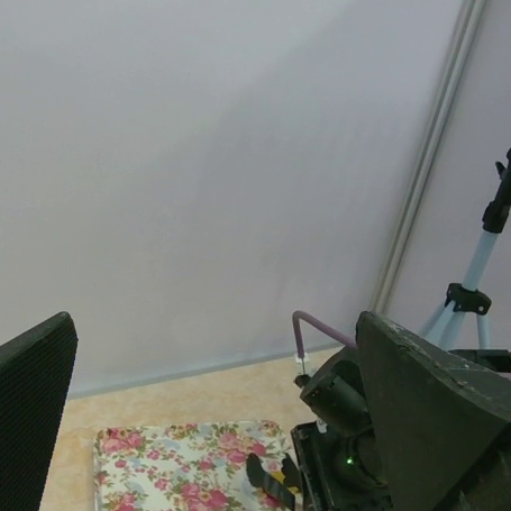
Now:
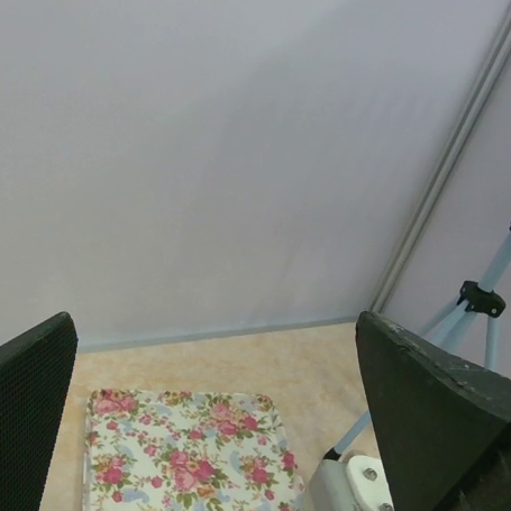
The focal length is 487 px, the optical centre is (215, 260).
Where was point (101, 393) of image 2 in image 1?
[107, 433]
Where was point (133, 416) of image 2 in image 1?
[140, 452]
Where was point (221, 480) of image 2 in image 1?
[235, 507]
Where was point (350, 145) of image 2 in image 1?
[326, 171]
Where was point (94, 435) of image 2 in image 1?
[103, 474]
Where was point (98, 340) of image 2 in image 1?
[99, 384]
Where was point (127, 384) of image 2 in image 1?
[132, 422]
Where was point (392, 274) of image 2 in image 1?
[383, 293]
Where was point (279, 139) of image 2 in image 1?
[257, 171]
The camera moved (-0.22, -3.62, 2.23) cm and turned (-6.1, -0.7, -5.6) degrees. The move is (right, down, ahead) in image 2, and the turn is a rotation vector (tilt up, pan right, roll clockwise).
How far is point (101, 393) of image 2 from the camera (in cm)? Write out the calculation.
In image 1: (107, 433)
Lens distortion: small
With the camera's turn undone = (107, 433) rotated by (6.1, 0.7, 5.6) degrees = (103, 366)
Shift in y = 366 - 393 = -27 px
Pixels from centre = 366 - 260 = 106 px
Depth = (focal length * move down - pixels from centre * move ahead) / shift = (487 * (-3.62) - 106 * 2.23) / (-27) = (-1762.94 - 236.38) / (-27) = -1999.32 / (-27) = 74.0 cm
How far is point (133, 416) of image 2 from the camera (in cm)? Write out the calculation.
In image 1: (140, 452)
Lens distortion: small
With the camera's turn undone = (140, 452) rotated by (6.1, 0.7, 5.6) degrees = (133, 387)
Shift in y = 387 - 416 = -29 px
Pixels from centre = 387 - 260 = 127 px
Depth = (focal length * move down - pixels from centre * move ahead) / shift = (487 * (-3.62) - 127 * 2.23) / (-29) = (-1762.94 - 283.21) / (-29) = -2046.15 / (-29) = 70.6 cm
